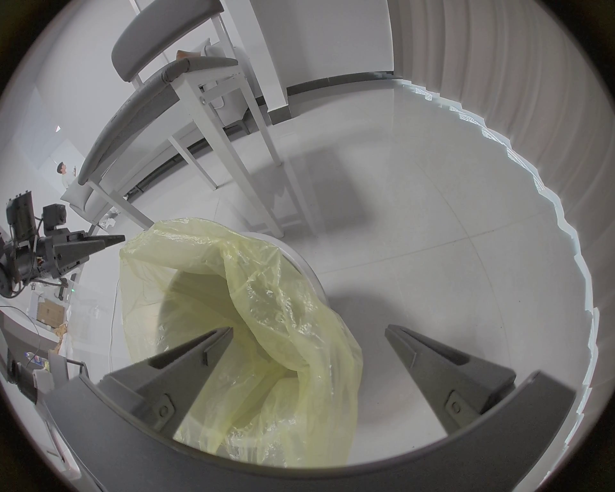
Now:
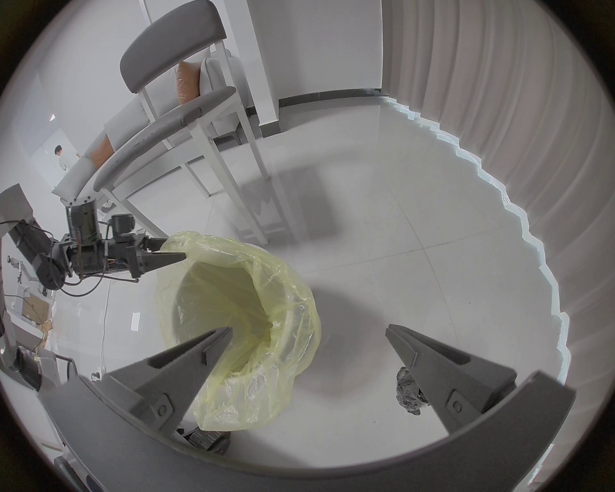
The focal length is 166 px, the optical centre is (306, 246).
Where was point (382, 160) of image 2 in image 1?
[408, 140]
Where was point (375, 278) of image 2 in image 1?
[417, 275]
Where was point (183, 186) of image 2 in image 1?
[190, 182]
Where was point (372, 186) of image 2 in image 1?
[401, 167]
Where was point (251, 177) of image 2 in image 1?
[262, 164]
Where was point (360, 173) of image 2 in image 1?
[385, 153]
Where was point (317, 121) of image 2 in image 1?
[330, 105]
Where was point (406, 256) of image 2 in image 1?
[451, 247]
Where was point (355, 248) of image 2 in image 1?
[390, 238]
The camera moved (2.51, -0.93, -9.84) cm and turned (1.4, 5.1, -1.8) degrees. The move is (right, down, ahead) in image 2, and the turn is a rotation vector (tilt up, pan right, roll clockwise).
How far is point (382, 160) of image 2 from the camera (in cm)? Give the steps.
Same point in image 1: (408, 140)
Lens distortion: too large to triangulate
Depth by eye ≈ 71.7 cm
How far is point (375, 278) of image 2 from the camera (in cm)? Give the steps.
Same point in image 1: (417, 275)
Lens distortion: too large to triangulate
Depth by eye ≈ 45.0 cm
